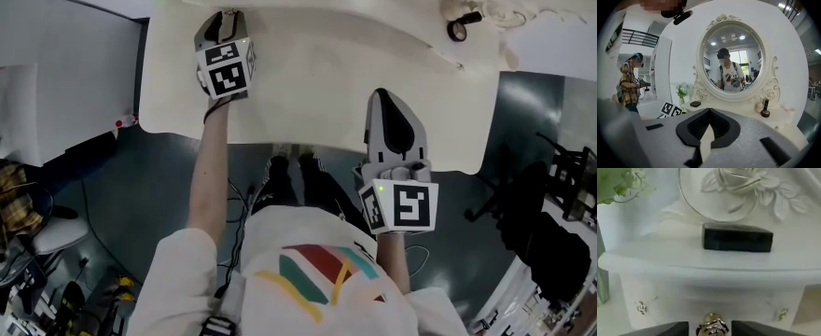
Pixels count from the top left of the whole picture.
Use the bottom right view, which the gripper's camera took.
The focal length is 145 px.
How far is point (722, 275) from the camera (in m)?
0.090
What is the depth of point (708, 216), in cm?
20.8
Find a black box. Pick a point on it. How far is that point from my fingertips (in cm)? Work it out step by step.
Where the fingertips would meet: at (717, 315), depth ≈ 11.0 cm
Black box: at (739, 238), depth ≈ 12.3 cm
Forward = object depth - fingertip depth = 12.3 - 11.0 = 1.3 cm
Right of the fingertips ≈ 1.9 cm
Down from the fingertips ≈ -6.2 cm
Total distance = √(forward² + right² + down²) = √(1.3² + 1.9² + (-6.2)²) = 6.6 cm
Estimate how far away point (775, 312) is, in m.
0.123
